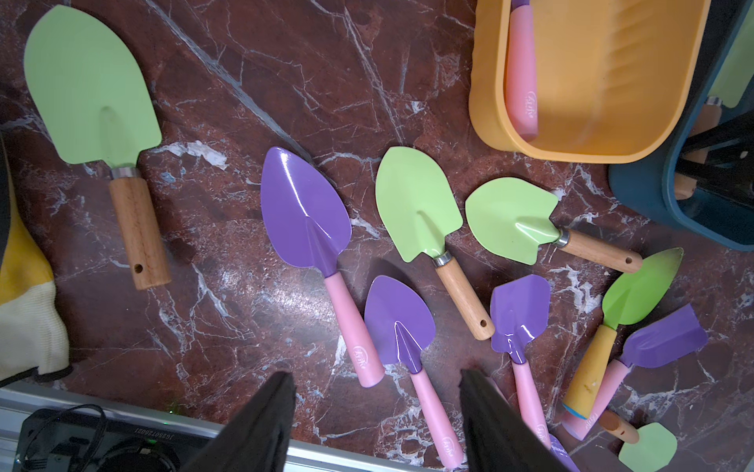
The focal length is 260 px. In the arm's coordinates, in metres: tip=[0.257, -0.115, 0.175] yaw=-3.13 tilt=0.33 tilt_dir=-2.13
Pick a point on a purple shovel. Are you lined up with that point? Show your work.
Purple shovel: pixel (304, 215)
Going straight down, the gripper lands at: (344, 255)
Offset right in the picture ≈ -0.034 m
Offset up in the picture ≈ 0.038 m
Picture right, in the arm's axes = (cos(yaw), sin(yaw)) = (cos(-3.13), sin(-3.13)) = (-1.000, -0.012)
Picture up, in the arm's axes = (-sin(yaw), cos(yaw)) = (0.012, -1.000)
Move = offset right × picture right + offset up × picture up = -0.034 × (-1.000, -0.012) + 0.038 × (0.012, -1.000) = (0.034, -0.038) m
Target = tip + move = (0.257, -0.115) + (0.034, -0.038) = (0.291, -0.153) m
Length of the move = √(0.034² + (-0.038)²) = 0.051 m
Lined up (within 0.02 m)? 0.051 ≥ 0.02, so no
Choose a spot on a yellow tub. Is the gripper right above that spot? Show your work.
Yellow tub: pixel (616, 50)
Going straight down, the gripper lands at: (344, 255)
Offset right in the picture ≈ 0.257 m
Offset up in the picture ≈ 0.176 m
Picture right, in the arm's axes = (cos(yaw), sin(yaw)) = (cos(-3.13), sin(-3.13)) = (-1.000, -0.012)
Picture up, in the arm's axes = (-sin(yaw), cos(yaw)) = (0.012, -1.000)
Move = offset right × picture right + offset up × picture up = 0.257 × (-1.000, -0.012) + 0.176 × (0.012, -1.000) = (-0.255, -0.179) m
Target = tip + move = (0.257, -0.115) + (-0.255, -0.179) = (0.002, -0.294) m
Length of the move = √((-0.255)² + (-0.179)²) = 0.312 m
Lined up (within 0.02 m)? 0.312 ≥ 0.02, so no
